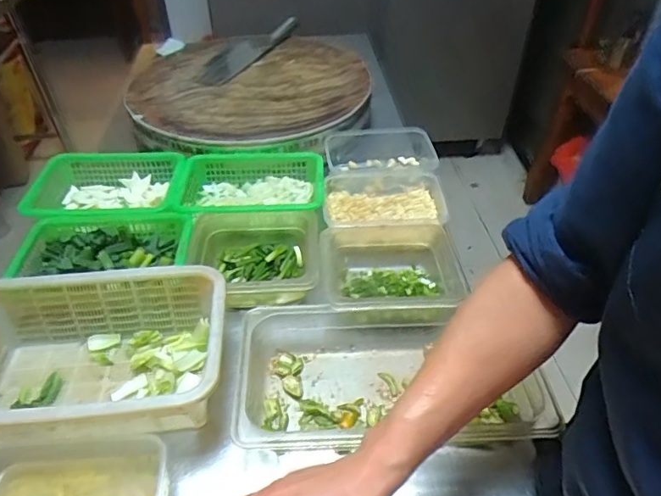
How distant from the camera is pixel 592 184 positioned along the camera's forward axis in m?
0.317

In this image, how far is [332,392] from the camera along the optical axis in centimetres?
57.3

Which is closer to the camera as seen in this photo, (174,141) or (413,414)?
(413,414)

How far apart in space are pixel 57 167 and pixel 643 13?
1499 millimetres

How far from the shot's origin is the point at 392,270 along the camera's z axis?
2.314 feet

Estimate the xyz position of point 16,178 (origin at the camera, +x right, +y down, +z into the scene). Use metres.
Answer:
(-1.234, -0.273, 2.006)

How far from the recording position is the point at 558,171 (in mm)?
1611

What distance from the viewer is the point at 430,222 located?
709mm

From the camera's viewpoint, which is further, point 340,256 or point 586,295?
point 340,256

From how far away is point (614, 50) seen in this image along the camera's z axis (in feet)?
4.823

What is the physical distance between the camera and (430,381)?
14.83 inches

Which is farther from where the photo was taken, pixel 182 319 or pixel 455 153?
pixel 455 153

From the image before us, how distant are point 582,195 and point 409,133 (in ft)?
1.953

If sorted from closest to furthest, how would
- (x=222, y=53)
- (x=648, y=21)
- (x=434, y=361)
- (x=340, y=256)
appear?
(x=434, y=361), (x=340, y=256), (x=222, y=53), (x=648, y=21)

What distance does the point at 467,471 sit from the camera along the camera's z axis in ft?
1.707

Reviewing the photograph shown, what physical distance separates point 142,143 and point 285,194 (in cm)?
30.9

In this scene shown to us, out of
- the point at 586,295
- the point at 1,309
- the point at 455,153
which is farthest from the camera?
the point at 455,153

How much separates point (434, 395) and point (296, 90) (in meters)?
0.704

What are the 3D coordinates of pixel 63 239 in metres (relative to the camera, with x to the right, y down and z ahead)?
(-0.371, -0.012, 0.710)

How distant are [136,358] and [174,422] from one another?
97 millimetres

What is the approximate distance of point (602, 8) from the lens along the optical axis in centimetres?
145.8

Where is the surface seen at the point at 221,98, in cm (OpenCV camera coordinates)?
(-19.8, -27.1, 93.3)

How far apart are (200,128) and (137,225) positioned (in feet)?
0.820
